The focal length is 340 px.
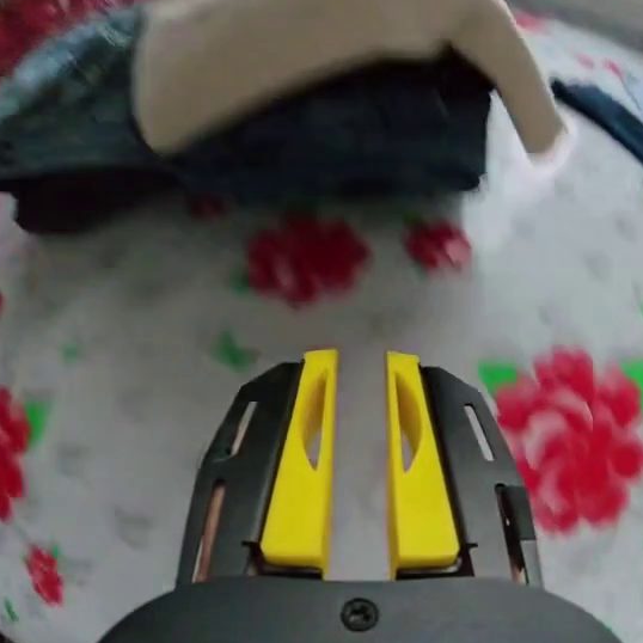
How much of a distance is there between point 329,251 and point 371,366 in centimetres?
15.1

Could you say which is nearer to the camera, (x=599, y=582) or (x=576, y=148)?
(x=599, y=582)

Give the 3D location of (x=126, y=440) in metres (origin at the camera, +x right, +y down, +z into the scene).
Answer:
(-0.226, 0.127, 0.334)

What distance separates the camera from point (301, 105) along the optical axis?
272 mm

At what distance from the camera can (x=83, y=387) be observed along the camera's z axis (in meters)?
0.368

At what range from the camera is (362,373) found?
13.04 inches

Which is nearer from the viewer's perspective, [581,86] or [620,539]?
[620,539]

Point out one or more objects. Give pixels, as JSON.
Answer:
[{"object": "beige sweater", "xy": [314, 10]}]

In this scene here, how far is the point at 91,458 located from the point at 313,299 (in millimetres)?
326

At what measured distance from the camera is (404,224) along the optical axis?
40.6 cm

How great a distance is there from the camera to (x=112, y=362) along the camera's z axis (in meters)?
0.377

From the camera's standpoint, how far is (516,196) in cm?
41.1

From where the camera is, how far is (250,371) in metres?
0.348

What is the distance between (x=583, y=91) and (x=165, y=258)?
0.902m

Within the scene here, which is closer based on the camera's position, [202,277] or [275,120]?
[275,120]

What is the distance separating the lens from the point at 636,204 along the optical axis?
1.271ft

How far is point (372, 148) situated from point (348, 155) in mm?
27

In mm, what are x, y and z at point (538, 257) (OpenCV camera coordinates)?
(270, -87, 364)
